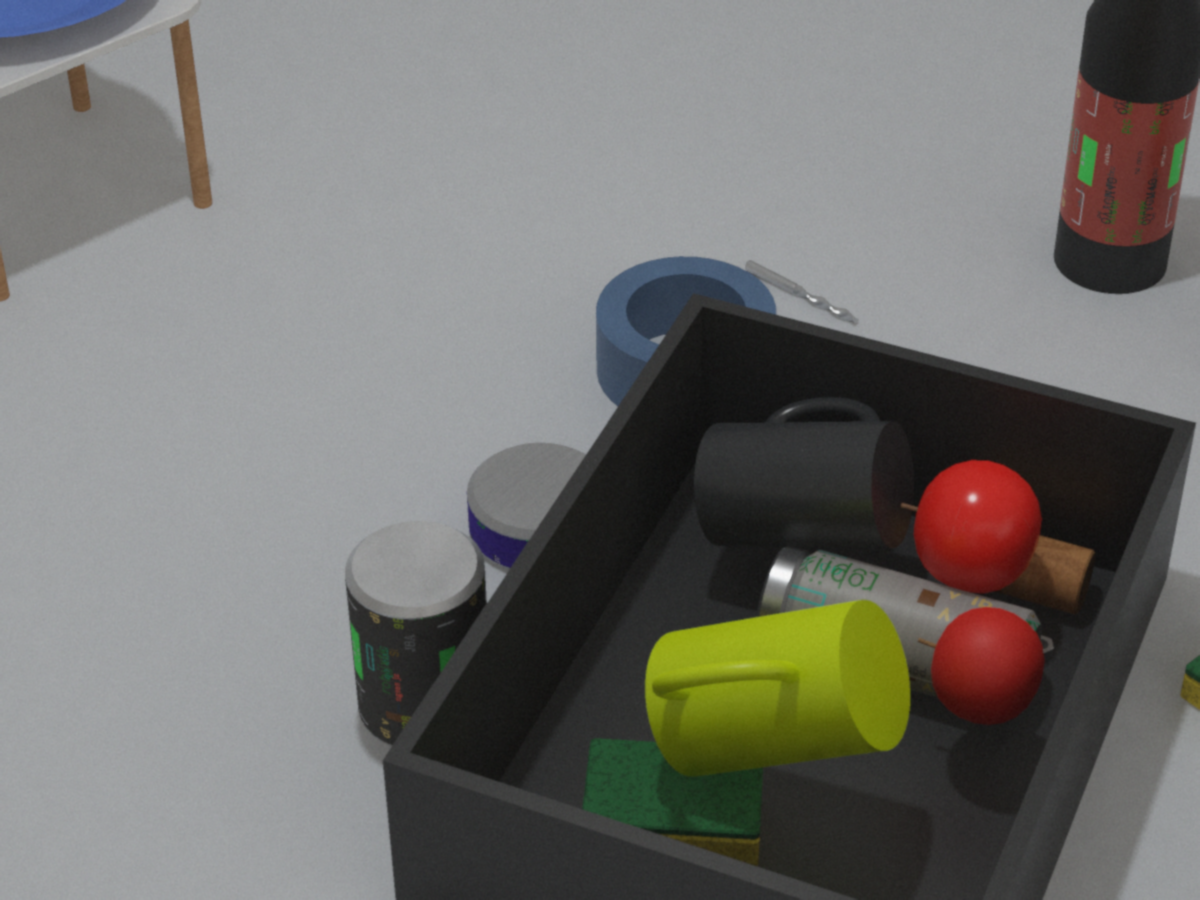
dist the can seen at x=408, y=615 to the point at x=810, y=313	0.47 m
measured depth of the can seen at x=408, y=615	1.33 m
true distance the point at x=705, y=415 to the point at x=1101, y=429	0.25 m
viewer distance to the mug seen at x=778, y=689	1.26 m
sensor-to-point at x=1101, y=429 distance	1.43 m
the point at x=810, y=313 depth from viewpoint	1.69 m
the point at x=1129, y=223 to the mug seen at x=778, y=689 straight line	0.55 m
